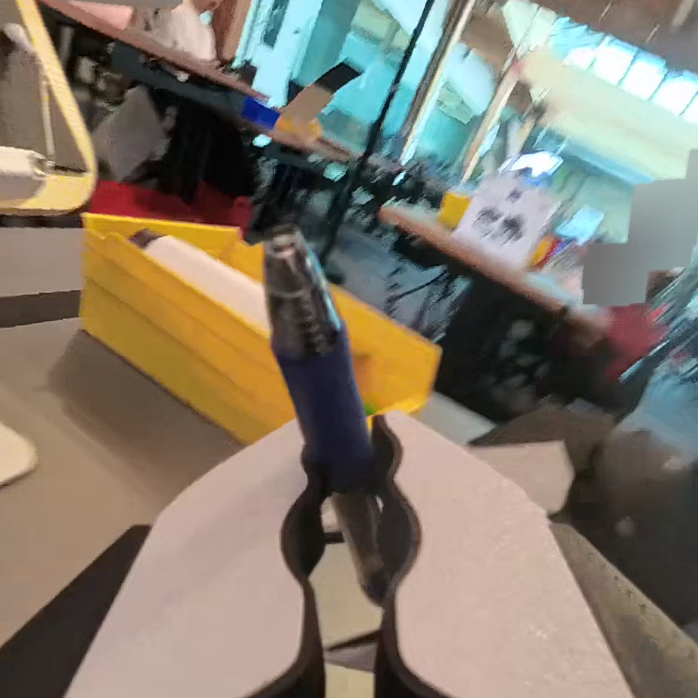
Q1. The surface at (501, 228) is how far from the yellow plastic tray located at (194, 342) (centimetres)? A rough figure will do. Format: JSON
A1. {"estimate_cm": 166}

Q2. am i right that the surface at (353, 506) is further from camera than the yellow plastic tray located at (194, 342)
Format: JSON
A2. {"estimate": false}

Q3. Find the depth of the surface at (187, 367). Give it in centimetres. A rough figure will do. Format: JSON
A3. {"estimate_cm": 52}

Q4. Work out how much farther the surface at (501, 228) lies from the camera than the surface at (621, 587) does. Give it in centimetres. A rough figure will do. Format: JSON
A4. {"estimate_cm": 194}

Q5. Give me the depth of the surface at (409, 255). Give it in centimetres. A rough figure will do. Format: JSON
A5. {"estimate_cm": 207}

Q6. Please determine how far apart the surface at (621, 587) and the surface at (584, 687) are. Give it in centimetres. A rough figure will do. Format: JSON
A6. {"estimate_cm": 2}

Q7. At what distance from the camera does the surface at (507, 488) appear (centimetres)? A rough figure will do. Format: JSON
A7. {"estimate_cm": 10}

